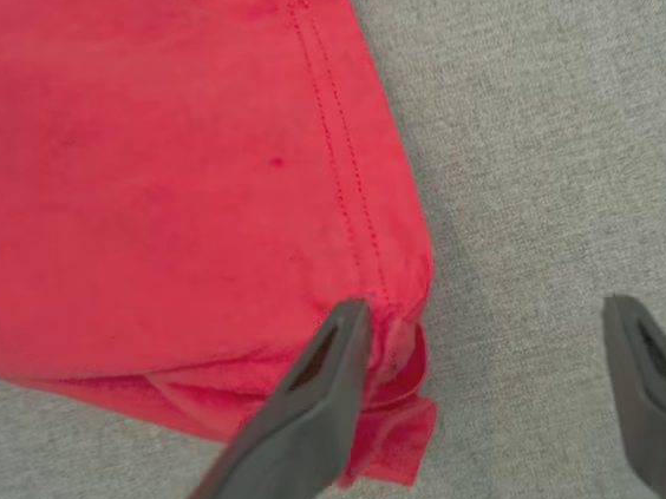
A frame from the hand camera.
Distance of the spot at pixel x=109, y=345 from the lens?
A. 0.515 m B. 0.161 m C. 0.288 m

B. 0.161 m

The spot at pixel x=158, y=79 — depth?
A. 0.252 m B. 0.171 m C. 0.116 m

B. 0.171 m

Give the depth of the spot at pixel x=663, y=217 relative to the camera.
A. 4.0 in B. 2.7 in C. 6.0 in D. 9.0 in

C. 6.0 in

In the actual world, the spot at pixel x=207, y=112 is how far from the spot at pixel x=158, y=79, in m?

0.017 m

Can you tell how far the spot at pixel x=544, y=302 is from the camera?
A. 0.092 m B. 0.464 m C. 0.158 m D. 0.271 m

C. 0.158 m

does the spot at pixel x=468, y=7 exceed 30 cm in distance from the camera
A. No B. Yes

A. No

